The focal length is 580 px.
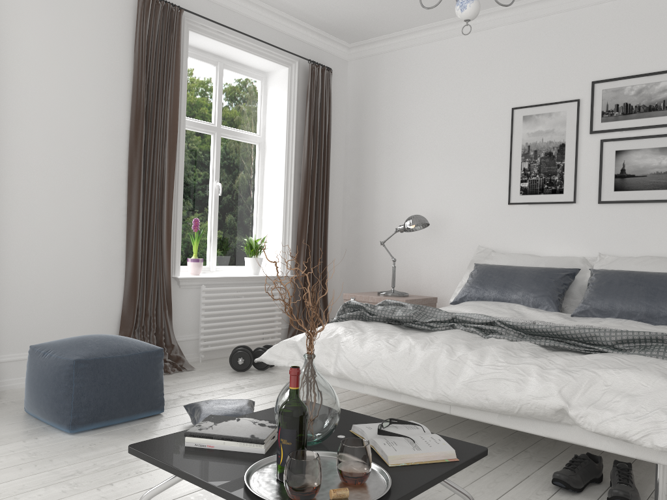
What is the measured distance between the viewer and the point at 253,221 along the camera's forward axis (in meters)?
5.53

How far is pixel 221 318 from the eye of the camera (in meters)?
4.68

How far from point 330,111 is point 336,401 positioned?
13.9ft

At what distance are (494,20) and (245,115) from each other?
2361mm

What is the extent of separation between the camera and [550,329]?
108 inches

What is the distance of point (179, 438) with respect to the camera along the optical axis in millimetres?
1854

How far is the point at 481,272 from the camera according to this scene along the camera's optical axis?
441 centimetres

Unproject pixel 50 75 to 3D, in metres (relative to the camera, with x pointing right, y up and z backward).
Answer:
(-1.81, 1.12, -3.70)

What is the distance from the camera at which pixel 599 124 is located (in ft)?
14.4

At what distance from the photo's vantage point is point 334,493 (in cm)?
144

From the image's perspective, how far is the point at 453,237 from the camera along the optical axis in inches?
204

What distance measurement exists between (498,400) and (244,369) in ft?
7.72

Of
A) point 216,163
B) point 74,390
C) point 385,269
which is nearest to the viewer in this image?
point 74,390

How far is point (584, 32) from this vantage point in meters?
4.49

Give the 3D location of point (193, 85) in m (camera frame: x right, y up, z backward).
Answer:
(-1.20, 1.41, -4.97)

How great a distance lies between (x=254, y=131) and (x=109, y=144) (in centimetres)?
175

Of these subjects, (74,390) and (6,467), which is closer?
(6,467)

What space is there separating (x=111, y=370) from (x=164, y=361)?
4.33ft

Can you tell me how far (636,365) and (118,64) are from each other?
3.68 m

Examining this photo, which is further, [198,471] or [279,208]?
[279,208]

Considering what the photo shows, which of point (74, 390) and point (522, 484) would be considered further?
point (74, 390)

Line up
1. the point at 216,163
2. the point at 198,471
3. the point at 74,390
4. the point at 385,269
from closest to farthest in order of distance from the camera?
the point at 198,471 < the point at 74,390 < the point at 216,163 < the point at 385,269

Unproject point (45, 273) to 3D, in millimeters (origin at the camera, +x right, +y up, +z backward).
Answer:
(-1847, -149, -3711)
